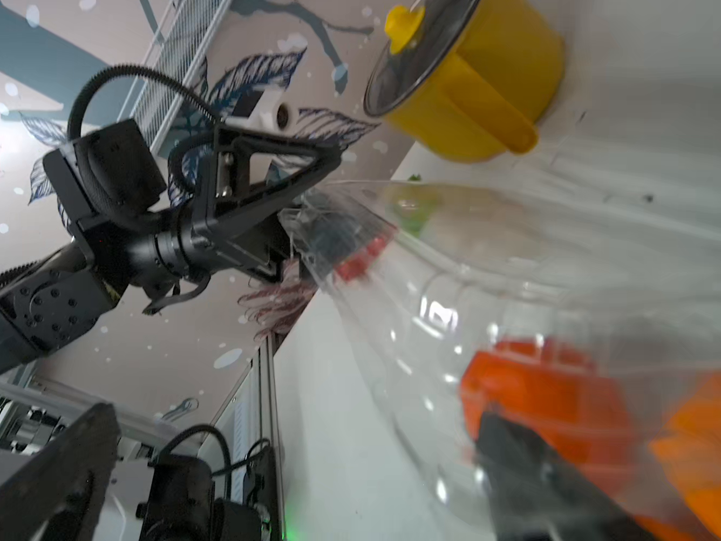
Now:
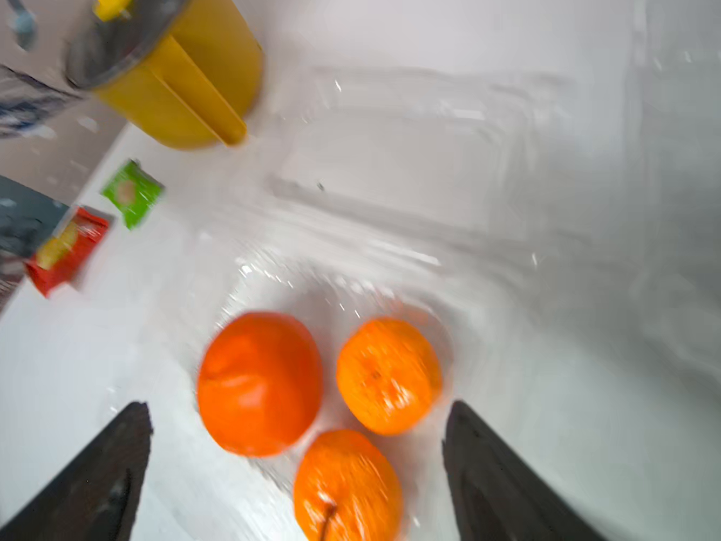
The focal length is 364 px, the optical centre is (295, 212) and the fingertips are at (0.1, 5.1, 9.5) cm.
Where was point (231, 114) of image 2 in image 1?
[520, 120]
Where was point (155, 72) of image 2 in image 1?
[439, 91]
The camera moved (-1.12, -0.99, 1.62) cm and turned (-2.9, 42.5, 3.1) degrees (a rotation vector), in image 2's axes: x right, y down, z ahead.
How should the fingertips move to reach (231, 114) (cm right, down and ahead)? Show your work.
Match in image 1: (520, 120)
Lens distortion: small, but non-square pixels can throw off triangulation
Depth ~ 31.7 cm
Right of the camera ~ -5.6 cm
Down from the camera ~ -8.0 cm
From the fingertips = (right, down, depth) - fingertips = (-5.6, -8.0, 31.7) - (0.1, 5.1, 9.5) = (-5.7, -13.1, 22.2) cm
Between the fingers? no
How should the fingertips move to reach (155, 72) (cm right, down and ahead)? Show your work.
Match in image 1: (439, 91)
Lens distortion: small
Without the rotation = (439, 91) rotated by (2.9, -42.5, -3.1) degrees = (148, 69)
Parallax in x = 148 - 155 = -7 px, too small to triangulate
Depth ~ 28.2 cm
Right of the camera ~ -10.9 cm
Down from the camera ~ -10.2 cm
From the fingertips = (right, down, depth) - fingertips = (-10.9, -10.2, 28.2) - (0.1, 5.1, 9.5) = (-11.0, -15.3, 18.7) cm
Between the fingers? no
